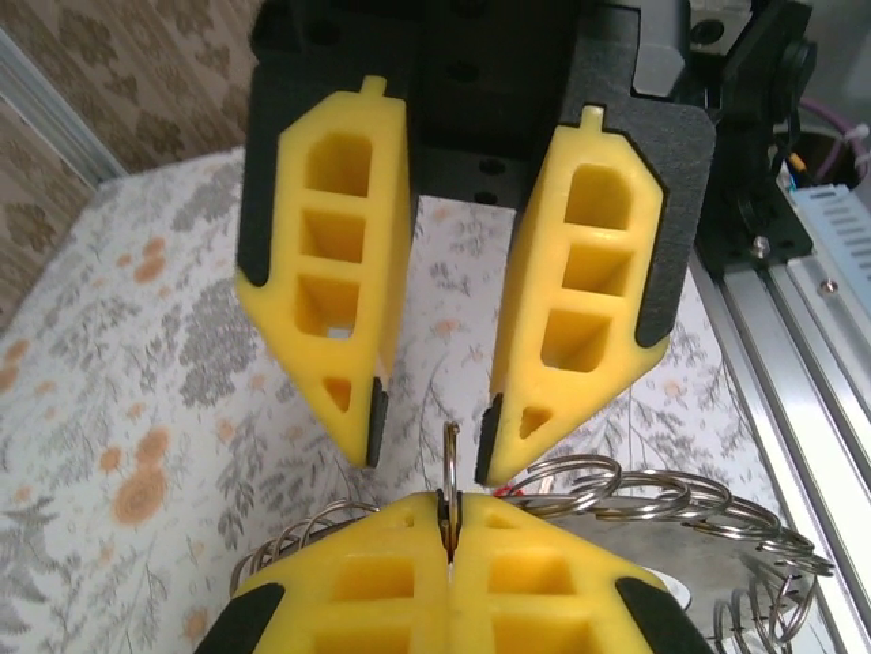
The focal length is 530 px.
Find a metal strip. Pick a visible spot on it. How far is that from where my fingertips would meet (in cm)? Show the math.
Where the fingertips would meet: pixel (450, 522), depth ~ 9.4 cm
Metal strip: pixel (25, 87), depth ~ 68.5 cm
Ahead = object depth - fingertip depth = 68.5 - 9.4 = 59.1 cm
Right of the fingertips ~ -54.3 cm
Down from the fingertips ~ -34.7 cm
Total distance = sqrt(ahead**2 + right**2 + down**2) = sqrt(59.1**2 + (-54.3)**2 + (-34.7)**2) = 87.4 cm
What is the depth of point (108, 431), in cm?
45.5
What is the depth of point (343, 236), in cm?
9.4
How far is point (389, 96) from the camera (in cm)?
9.0
